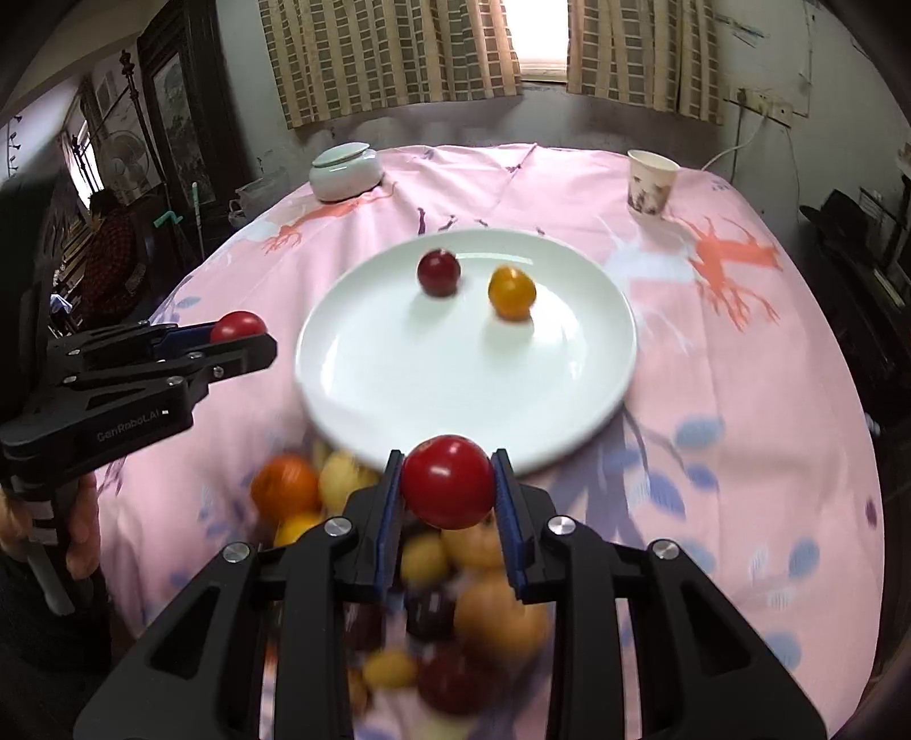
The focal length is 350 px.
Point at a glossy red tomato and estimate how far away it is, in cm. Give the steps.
Location: (447, 473)
Edges: (447, 435), (447, 529)
Span in the image = 529 - 435 = 94 px
Real span ~ 3.0 cm
Distance from the camera = focal length * real span / span in the image = 350 * 3.0 / 94 = 11.2 cm
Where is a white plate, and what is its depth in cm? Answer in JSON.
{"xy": [393, 366], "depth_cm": 26.8}
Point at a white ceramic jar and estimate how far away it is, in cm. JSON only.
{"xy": [346, 171], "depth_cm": 51.2}
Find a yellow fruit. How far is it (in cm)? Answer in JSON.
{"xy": [343, 476], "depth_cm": 18.2}
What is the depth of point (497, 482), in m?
0.103
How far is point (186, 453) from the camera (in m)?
0.242
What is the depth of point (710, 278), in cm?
28.4
